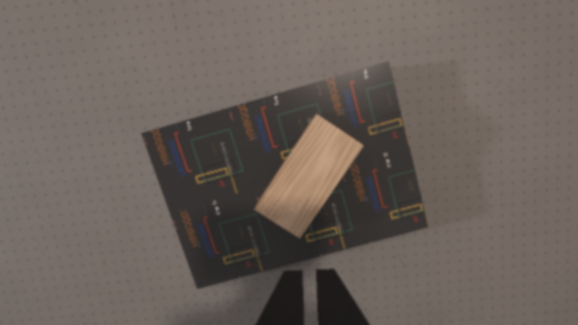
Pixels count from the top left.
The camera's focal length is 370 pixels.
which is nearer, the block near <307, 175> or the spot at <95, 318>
Checking the block near <307, 175> against the spot at <95, 318>, the one with less depth is the block near <307, 175>.
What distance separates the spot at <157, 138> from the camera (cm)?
The range from the camera to the spot at <157, 138> is 26.3 centimeters.
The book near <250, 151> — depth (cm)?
The book near <250, 151> is at a depth of 26.1 centimeters.
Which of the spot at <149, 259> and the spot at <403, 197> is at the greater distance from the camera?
Of the spot at <149, 259> and the spot at <403, 197>, the camera is farther from the spot at <149, 259>.
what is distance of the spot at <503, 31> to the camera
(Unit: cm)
From the lens, the spot at <503, 31> is about 26.9 centimeters away.
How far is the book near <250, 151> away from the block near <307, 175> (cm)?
The estimated distance from the block near <307, 175> to the book near <250, 151> is 5.3 centimeters.
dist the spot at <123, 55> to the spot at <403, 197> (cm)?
A straight line from the spot at <123, 55> to the spot at <403, 197> would be 23.2 centimeters long.
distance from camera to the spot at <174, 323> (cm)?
The distance from the camera to the spot at <174, 323> is 31.9 centimeters.
